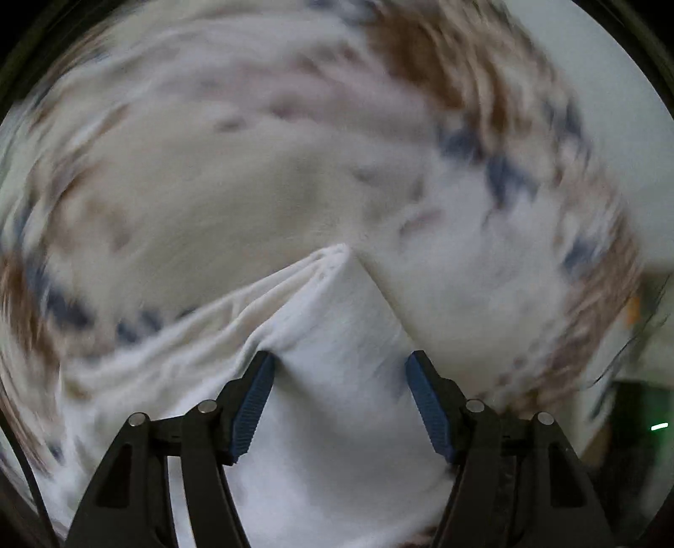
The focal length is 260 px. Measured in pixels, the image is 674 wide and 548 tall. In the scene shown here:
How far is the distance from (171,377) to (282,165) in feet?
0.411

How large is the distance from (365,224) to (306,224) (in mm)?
29

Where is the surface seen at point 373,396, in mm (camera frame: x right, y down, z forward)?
(17, 54, 119)

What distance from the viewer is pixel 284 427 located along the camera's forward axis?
0.115 metres

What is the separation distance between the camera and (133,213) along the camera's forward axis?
0.346ft

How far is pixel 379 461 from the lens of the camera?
12.0 cm

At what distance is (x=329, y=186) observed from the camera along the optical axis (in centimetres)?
12.3

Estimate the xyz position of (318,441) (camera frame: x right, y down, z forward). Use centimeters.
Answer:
(-1.1, 7.9, 11.6)

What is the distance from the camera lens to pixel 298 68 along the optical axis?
0.366 ft

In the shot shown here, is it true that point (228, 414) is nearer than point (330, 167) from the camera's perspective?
Yes

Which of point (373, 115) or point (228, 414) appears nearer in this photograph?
point (228, 414)

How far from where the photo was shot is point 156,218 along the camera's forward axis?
0.109 m

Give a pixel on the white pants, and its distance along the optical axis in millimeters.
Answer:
[346,337], 116 millimeters

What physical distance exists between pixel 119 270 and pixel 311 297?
0.372ft

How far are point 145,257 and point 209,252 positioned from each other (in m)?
0.040

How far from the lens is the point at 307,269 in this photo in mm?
118

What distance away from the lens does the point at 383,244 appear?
0.415 feet

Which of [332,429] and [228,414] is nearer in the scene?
[228,414]
